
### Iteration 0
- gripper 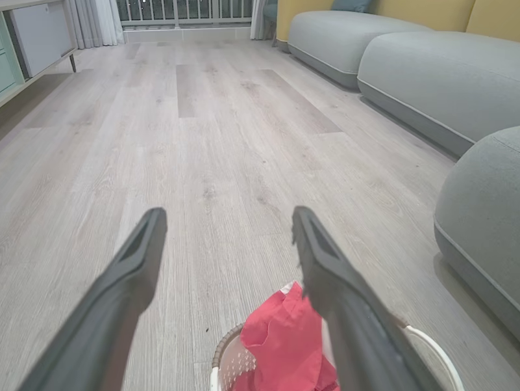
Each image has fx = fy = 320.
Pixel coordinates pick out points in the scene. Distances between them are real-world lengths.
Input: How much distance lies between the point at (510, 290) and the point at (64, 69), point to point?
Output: Roughly 3.06 m in a straight line.

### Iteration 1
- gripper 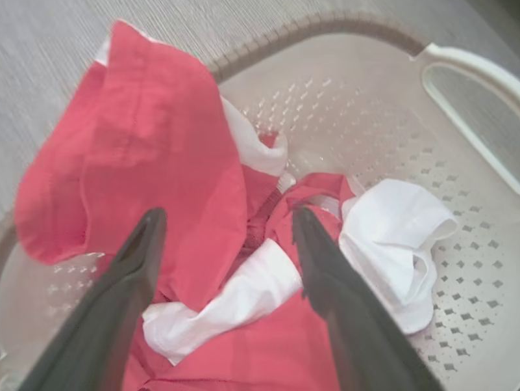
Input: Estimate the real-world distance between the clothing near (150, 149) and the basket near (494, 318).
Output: Just about 0.24 m.
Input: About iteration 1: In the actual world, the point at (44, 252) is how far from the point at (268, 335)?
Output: It comes to 0.15 m.
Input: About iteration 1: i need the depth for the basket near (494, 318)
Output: About 0.21 m from the camera.

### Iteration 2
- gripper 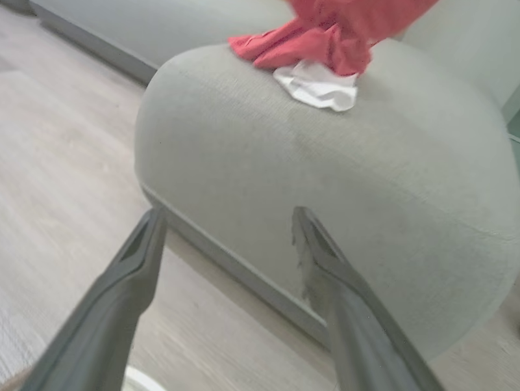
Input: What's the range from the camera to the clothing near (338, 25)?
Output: Around 0.42 m.

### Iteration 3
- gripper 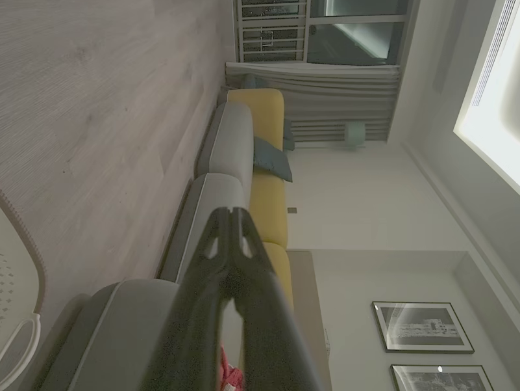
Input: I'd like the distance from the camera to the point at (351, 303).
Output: Its depth is about 3.03 m.
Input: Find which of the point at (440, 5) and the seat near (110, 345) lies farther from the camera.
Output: Probably the point at (440, 5).
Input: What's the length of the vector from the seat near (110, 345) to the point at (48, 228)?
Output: Close to 0.30 m.
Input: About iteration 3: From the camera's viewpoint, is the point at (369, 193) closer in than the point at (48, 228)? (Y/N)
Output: N
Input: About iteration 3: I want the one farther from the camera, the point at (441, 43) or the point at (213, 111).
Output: The point at (441, 43) is further away.
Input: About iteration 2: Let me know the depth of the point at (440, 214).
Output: That's 0.36 m.
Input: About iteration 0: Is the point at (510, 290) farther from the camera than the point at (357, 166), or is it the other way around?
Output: That's the point at (357, 166).
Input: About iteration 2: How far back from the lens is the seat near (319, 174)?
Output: That's 0.40 m.
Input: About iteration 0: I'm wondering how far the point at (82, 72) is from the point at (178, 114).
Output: My estimate is 1.39 m.
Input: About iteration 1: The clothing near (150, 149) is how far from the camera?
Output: 0.17 m, roughly.
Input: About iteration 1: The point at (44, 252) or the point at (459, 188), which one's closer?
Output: The point at (44, 252) is closest.
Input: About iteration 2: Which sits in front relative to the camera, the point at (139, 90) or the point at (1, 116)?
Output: The point at (1, 116) is in front.
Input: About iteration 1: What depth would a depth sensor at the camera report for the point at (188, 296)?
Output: Around 0.23 m.
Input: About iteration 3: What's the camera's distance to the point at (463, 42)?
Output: Its depth is about 3.79 m.
